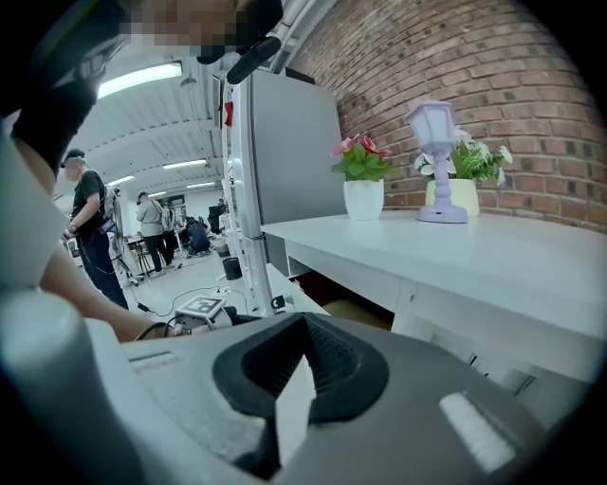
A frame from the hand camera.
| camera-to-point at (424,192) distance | 46.1 cm |
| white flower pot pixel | (361,198) |
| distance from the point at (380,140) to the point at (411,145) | 16.2 cm |
